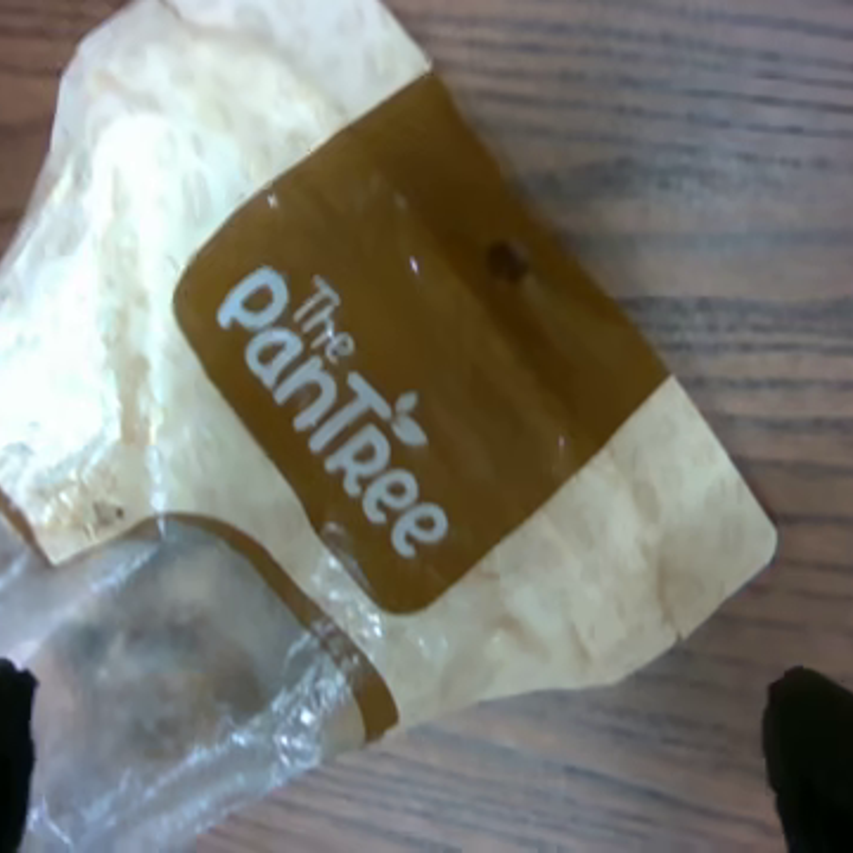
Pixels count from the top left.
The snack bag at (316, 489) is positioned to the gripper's left.
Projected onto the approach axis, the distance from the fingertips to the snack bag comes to 0.042 metres.
